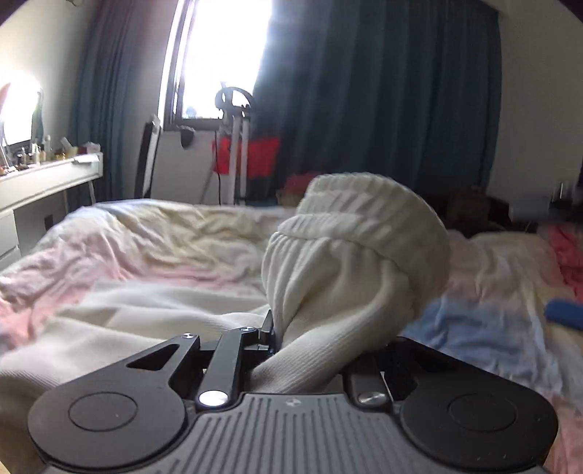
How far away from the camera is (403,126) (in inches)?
58.59

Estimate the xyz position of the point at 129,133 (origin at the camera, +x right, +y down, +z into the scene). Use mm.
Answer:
(-1143, -840, 1518)

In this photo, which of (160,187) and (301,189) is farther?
(160,187)

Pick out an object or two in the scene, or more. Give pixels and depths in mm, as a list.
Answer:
- white ribbed garment (350, 255): 91 mm
- bed (153, 248): 509 mm

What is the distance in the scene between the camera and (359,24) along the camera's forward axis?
120.1 centimetres

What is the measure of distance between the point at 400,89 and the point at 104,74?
6.517 feet

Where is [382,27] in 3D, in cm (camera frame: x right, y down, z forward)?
(56.7, -143.0, 120.1)

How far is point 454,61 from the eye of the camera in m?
1.270

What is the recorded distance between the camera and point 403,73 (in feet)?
4.341

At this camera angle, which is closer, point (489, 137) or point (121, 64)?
point (121, 64)

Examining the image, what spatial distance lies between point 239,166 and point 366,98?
890 mm

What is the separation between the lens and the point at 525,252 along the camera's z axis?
0.605 meters

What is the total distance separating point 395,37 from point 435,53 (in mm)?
312

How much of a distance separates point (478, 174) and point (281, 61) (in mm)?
1588

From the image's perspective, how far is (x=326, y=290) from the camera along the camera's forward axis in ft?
0.313

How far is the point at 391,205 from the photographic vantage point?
92 millimetres

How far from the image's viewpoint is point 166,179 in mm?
1651

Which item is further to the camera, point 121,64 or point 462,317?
point 121,64
